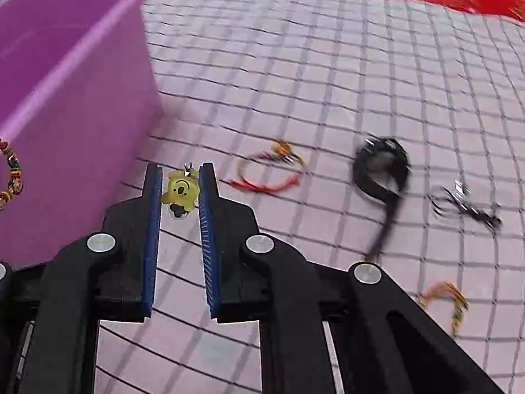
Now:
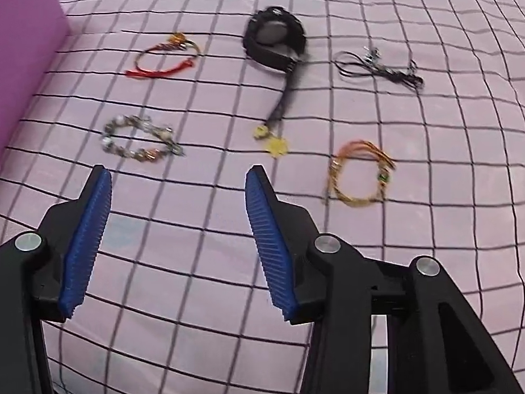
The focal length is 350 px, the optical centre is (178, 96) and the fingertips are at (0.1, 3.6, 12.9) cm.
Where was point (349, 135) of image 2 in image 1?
[436, 275]
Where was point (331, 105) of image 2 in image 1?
[423, 243]
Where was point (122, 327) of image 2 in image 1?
out of view
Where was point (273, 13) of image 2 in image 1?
[386, 145]
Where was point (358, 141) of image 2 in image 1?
[443, 283]
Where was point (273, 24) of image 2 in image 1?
[385, 155]
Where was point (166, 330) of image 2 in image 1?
out of view
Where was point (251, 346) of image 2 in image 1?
out of view
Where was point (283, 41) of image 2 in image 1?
[385, 168]
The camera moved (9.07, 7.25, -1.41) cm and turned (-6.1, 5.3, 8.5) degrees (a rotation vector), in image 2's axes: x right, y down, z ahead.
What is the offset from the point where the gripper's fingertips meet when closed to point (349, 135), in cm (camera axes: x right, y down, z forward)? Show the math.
In image 1: (436, 275)
Lens distortion: too large to triangulate
Estimated depth ≈ 28.2 cm
Right of the camera ≈ 15.2 cm
Down from the camera ≈ 3.5 cm
Offset = (right, down, depth) - fingertips = (15.2, 3.5, 28.2) - (0.1, 3.6, 12.9) = (15.1, -0.1, 15.3) cm
Between the fingers? no
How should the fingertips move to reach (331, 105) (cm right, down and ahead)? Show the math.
In image 1: (423, 243)
Lens distortion: too large to triangulate
Estimated depth ≈ 30.8 cm
Right of the camera ≈ 14.4 cm
Down from the camera ≈ 0.8 cm
Offset = (right, down, depth) - fingertips = (14.4, 0.8, 30.8) - (0.1, 3.6, 12.9) = (14.3, -2.8, 17.9) cm
Between the fingers? no
